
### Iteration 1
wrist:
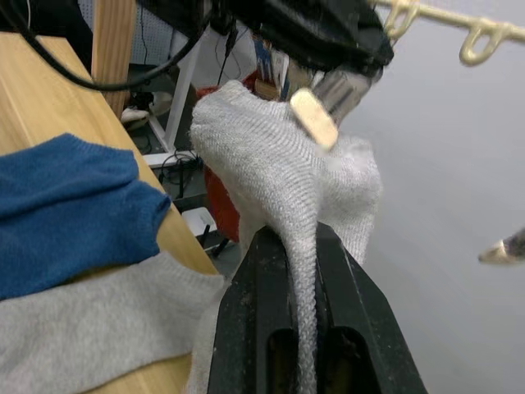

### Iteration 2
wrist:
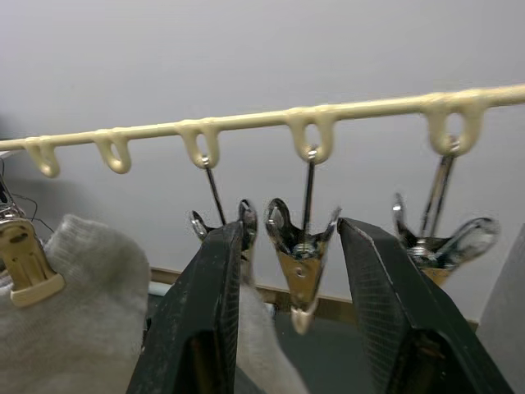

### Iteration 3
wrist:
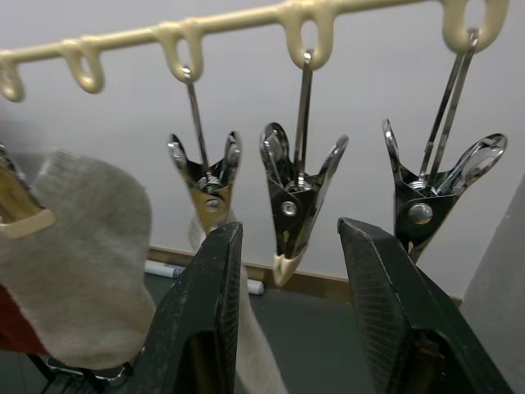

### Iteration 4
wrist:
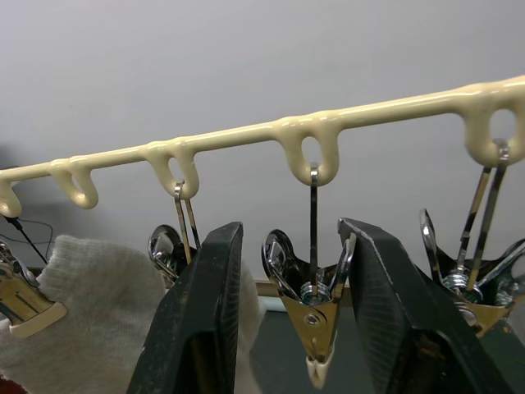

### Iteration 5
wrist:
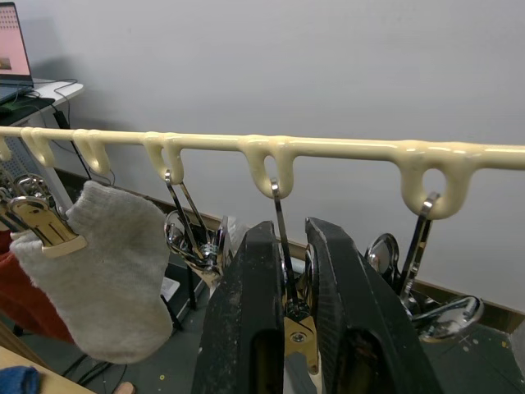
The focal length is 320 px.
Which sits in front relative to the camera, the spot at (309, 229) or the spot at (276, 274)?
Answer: the spot at (276, 274)
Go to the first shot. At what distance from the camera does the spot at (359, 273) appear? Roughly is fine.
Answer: roughly 3 inches
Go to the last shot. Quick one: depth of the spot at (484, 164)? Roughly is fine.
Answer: roughly 3 inches
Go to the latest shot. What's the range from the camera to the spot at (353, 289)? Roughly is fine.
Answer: roughly 3 inches
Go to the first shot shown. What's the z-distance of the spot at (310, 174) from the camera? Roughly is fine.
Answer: roughly 3 inches
